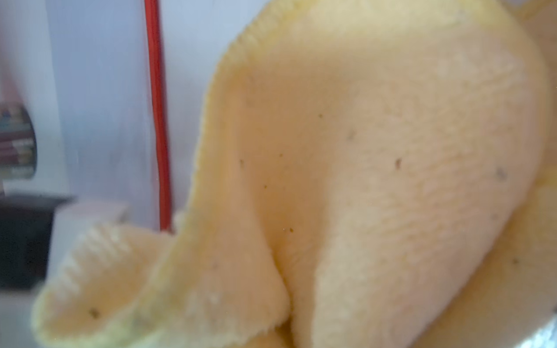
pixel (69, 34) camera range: 31.2cm
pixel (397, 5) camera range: 6.6cm
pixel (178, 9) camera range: 21.4cm
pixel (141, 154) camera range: 25.3cm
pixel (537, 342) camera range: 9.8cm
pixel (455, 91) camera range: 6.0cm
